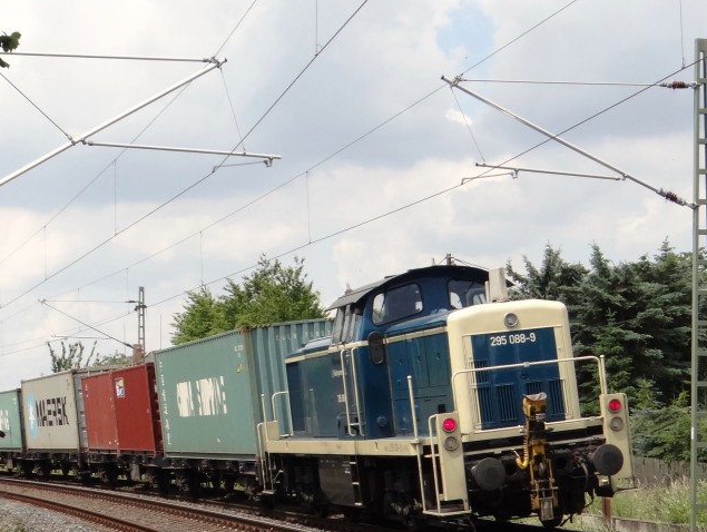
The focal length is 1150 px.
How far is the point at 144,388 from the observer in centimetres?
2621

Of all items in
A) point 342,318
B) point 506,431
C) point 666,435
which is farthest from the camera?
point 666,435

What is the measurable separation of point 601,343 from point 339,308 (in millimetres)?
19424

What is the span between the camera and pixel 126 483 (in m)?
31.2

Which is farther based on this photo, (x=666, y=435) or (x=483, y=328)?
(x=666, y=435)

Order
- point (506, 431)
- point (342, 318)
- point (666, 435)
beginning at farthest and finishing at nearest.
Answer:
point (666, 435) > point (342, 318) > point (506, 431)

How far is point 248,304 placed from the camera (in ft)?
177

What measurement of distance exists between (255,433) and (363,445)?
5297mm

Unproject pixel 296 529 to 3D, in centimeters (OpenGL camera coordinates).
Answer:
(-77, -357, -1542)

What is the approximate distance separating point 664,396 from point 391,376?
21.8 m

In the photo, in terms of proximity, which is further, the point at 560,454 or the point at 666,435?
the point at 666,435

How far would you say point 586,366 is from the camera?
106ft

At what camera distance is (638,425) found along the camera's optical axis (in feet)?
82.7

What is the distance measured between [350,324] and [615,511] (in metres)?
6.74

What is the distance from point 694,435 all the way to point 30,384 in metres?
25.3

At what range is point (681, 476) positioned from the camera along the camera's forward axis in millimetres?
20692

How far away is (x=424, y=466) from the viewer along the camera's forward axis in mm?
13548

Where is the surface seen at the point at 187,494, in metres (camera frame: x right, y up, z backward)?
(-3.64, -5.02, -25.05)

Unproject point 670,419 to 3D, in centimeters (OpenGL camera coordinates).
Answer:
(704, -339, -2519)

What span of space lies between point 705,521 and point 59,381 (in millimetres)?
20708

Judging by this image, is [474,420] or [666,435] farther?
[666,435]

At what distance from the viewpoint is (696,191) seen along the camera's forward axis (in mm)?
14494

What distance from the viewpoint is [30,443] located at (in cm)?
3604
